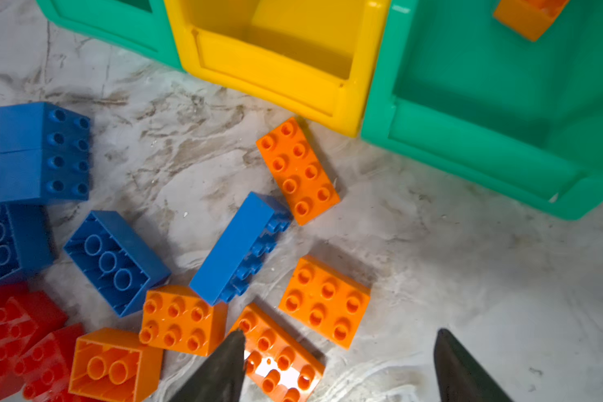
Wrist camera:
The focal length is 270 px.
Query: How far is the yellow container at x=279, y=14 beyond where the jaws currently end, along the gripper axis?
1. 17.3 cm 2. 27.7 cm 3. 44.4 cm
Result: 1
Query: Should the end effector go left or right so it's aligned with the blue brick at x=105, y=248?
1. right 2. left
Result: 2
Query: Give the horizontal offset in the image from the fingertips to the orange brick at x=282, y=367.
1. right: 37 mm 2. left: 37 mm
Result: 2
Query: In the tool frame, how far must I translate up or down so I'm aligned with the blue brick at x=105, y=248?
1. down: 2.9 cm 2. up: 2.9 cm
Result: 1
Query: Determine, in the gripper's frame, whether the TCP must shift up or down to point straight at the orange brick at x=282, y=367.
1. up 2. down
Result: 2
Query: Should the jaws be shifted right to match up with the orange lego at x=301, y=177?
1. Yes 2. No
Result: 2
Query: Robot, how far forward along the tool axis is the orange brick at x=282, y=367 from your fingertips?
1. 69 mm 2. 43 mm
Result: 2
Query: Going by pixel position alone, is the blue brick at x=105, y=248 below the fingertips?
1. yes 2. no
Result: 2
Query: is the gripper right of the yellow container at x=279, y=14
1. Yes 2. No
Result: 1
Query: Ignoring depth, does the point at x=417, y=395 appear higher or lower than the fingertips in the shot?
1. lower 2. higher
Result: 1
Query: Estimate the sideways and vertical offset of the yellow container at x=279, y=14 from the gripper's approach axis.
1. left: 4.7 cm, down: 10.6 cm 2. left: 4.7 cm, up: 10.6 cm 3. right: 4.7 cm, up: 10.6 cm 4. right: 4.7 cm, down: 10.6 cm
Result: 2
